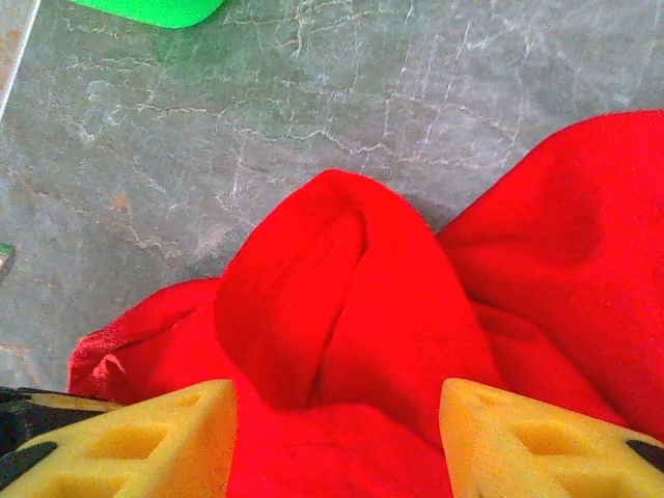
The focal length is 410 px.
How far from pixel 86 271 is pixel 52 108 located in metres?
0.117

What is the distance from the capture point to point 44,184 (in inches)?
10.77

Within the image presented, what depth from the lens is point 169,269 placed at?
8.10 inches

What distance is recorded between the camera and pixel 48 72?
0.897 feet

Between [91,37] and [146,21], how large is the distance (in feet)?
0.306

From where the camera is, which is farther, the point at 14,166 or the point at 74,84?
the point at 14,166

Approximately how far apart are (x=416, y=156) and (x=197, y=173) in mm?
110

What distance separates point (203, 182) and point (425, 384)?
138 millimetres

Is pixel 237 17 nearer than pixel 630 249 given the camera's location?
No

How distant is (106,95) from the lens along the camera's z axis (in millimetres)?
237

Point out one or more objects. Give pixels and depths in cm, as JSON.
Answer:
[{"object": "t-shirt", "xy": [342, 311], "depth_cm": 13.0}]

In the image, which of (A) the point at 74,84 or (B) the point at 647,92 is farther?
(A) the point at 74,84

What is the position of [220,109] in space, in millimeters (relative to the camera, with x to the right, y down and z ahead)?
(-54, -64, 189)

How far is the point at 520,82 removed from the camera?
12.4 cm

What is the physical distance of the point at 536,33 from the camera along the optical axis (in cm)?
12.1

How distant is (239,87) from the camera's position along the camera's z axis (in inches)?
7.21

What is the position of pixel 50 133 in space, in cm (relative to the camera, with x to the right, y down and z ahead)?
(-19.3, -7.6, 27.0)

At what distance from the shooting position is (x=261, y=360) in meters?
0.135
